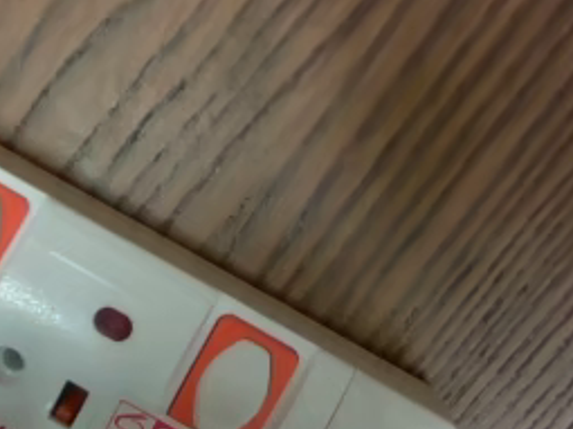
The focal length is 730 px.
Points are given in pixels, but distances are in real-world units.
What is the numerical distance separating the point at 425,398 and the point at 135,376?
0.052m

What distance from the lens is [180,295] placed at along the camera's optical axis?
0.410 ft

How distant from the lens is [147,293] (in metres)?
0.124

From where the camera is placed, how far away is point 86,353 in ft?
0.399

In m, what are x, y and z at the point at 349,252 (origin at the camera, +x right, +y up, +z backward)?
(0.011, -0.008, -0.145)

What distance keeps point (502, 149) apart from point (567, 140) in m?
0.011

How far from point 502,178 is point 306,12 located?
0.046 meters

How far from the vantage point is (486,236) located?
145mm

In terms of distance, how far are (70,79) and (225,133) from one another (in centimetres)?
3.2

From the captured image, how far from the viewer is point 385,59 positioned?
0.464ft

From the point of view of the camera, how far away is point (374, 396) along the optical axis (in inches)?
5.03

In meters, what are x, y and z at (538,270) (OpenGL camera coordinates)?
(0.045, -0.011, -0.146)

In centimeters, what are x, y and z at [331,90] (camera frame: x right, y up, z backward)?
(0.7, 2.3, -14.2)

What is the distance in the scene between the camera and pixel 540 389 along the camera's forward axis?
149 millimetres

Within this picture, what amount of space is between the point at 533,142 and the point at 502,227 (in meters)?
0.016

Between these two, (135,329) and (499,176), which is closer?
(135,329)

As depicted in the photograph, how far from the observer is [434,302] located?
5.77 inches

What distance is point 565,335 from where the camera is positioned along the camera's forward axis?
0.148 m
